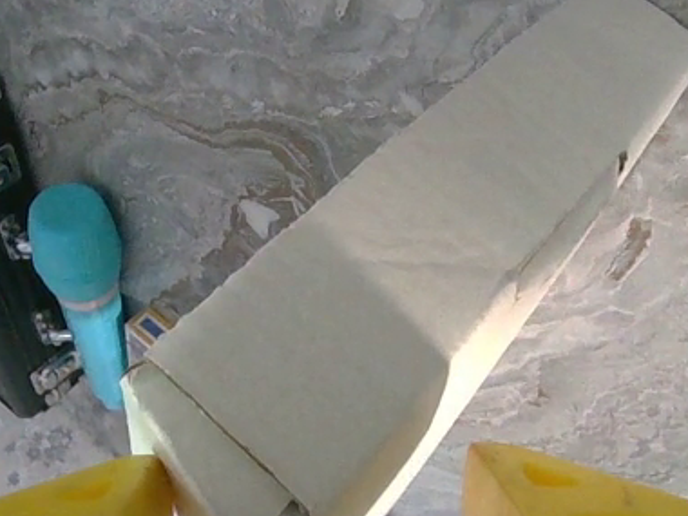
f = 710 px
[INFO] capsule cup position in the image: not in view
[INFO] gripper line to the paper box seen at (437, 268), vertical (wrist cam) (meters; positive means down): -0.021
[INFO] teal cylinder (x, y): (80, 277)
